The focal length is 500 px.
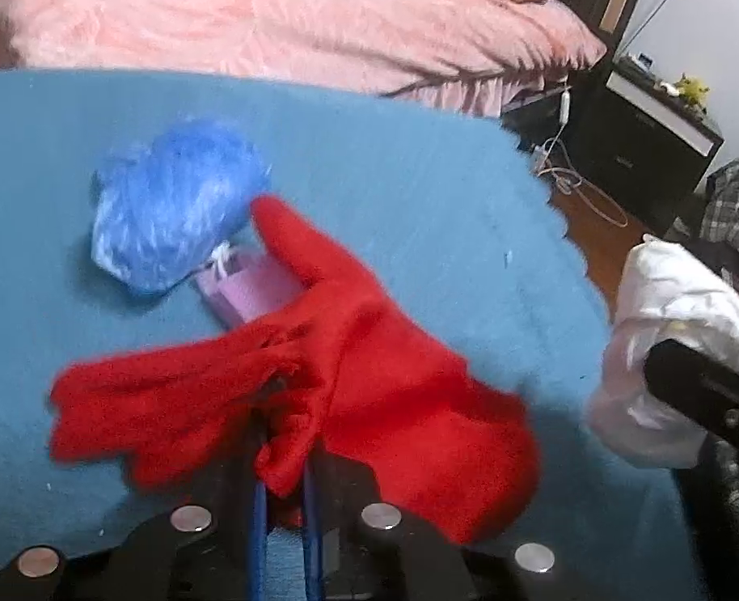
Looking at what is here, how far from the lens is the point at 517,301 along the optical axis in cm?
25.5

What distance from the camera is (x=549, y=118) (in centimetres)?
148.0

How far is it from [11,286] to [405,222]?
201mm

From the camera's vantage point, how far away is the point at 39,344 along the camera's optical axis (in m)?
0.153

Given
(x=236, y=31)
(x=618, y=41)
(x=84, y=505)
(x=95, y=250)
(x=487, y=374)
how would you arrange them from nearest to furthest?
1. (x=84, y=505)
2. (x=95, y=250)
3. (x=487, y=374)
4. (x=236, y=31)
5. (x=618, y=41)

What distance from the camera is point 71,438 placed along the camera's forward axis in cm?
12.8

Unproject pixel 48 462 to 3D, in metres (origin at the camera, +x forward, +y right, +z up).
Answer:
(0.127, -0.099, -0.053)

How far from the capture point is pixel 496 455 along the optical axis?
150 mm

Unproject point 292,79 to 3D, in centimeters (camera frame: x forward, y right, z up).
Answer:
(52.7, -8.2, 25.4)

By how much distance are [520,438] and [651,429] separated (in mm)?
50

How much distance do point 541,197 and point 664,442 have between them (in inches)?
9.63

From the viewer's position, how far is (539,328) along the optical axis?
9.65 inches

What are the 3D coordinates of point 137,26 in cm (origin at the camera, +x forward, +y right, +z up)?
(40.2, -22.0, 27.8)

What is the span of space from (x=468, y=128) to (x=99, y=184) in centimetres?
30.1

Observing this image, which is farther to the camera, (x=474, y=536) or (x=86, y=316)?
(x=86, y=316)

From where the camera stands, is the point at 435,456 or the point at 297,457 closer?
the point at 297,457

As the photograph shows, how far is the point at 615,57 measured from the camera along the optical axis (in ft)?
5.378

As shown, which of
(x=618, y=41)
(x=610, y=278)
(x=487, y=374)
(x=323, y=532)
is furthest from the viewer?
(x=618, y=41)

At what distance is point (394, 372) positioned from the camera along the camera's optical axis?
0.474ft

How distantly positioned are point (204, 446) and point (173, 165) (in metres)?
0.113

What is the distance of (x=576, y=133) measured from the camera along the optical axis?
168.6 centimetres

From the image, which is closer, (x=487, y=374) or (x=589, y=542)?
(x=589, y=542)

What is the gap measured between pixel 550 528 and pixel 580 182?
1.787 meters
